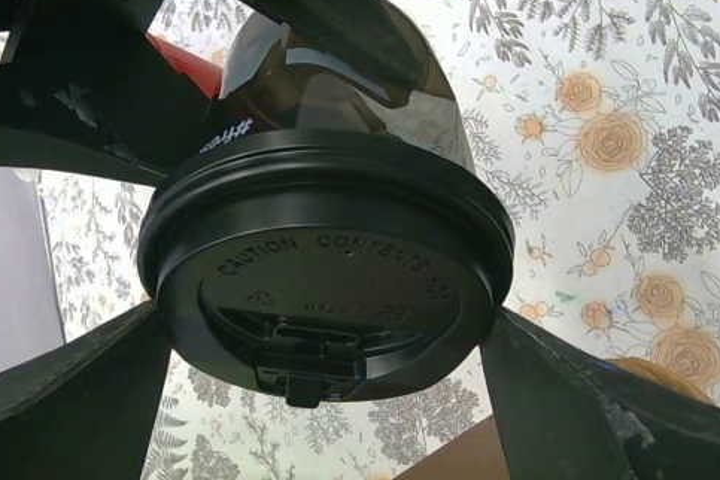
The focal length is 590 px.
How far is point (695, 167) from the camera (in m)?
0.364
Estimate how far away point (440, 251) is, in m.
0.114
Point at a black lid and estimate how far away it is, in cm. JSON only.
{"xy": [318, 267], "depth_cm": 11.9}
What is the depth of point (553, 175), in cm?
40.8
